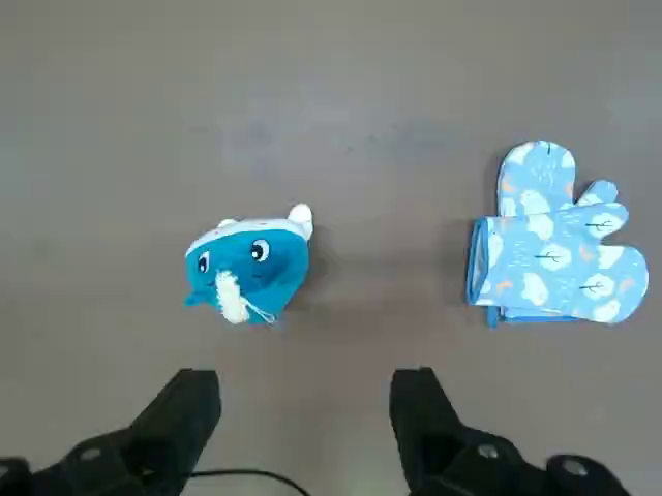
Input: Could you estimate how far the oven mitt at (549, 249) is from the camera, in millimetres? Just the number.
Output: 552
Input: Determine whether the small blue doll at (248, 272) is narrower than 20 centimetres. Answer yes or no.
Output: Yes.
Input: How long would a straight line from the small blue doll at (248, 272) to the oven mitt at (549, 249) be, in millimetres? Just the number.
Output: 413
